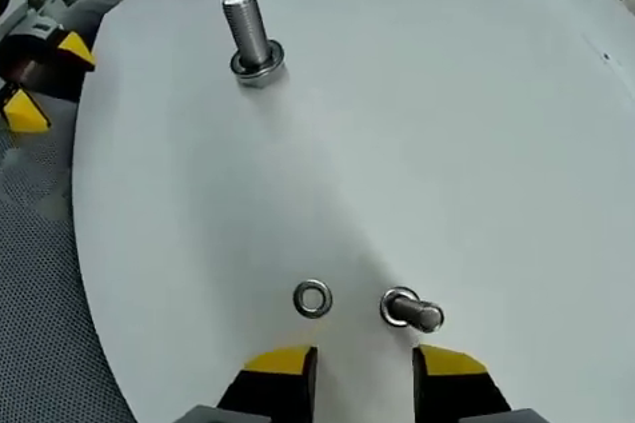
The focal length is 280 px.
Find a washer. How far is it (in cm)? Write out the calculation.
Pixel: (312, 299)
Edge pixels: (292, 298), (332, 298)
Apparent size = 332 - 292 = 40 px
Physical size ≈ 2.1 cm
Distance = focal length * physical size / apparent size = 280 * 2.1 / 40 = 14.7 cm
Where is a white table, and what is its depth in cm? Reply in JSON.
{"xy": [482, 120], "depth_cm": 16.5}
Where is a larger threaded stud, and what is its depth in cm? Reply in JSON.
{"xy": [251, 36], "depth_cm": 13.0}
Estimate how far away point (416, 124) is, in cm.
16.2
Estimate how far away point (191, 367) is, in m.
0.128
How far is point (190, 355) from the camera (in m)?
0.130
